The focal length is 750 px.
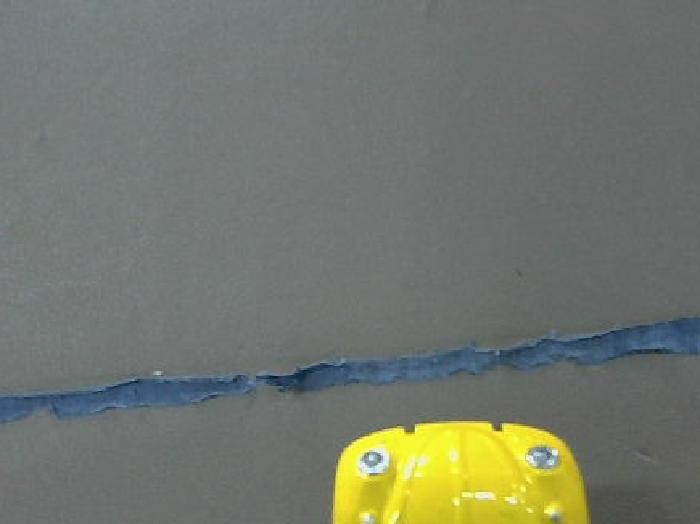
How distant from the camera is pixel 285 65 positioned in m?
0.228

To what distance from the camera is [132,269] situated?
0.221 metres

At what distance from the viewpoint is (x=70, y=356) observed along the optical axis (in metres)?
0.218

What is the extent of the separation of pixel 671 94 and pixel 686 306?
6.0cm

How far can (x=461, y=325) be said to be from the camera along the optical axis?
0.198m

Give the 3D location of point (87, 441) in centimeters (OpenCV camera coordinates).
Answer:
(-7.1, 4.9, 21.1)

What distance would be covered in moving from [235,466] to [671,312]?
12.1 centimetres

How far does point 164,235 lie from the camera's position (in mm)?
222

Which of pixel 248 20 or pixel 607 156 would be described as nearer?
pixel 607 156

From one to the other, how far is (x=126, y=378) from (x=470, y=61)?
13.3 cm

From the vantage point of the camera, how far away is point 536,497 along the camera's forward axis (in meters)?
0.132

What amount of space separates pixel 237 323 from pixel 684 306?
120mm

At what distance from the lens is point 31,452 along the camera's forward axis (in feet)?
0.699

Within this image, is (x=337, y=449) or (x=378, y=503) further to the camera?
(x=337, y=449)

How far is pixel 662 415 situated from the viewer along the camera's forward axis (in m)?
0.183

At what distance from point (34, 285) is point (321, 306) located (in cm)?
8.6

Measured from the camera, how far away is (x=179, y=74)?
0.768 feet

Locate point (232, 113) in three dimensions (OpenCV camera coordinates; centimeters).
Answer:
(-3.5, -4.4, 22.7)

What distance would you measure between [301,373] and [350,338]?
0.016 meters

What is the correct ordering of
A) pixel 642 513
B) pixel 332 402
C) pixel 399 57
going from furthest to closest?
pixel 399 57, pixel 332 402, pixel 642 513

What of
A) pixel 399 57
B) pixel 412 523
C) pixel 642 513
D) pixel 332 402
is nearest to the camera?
pixel 412 523

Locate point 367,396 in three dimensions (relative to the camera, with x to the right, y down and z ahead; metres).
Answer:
(0.005, 0.036, 0.199)

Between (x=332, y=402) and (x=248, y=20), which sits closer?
(x=332, y=402)
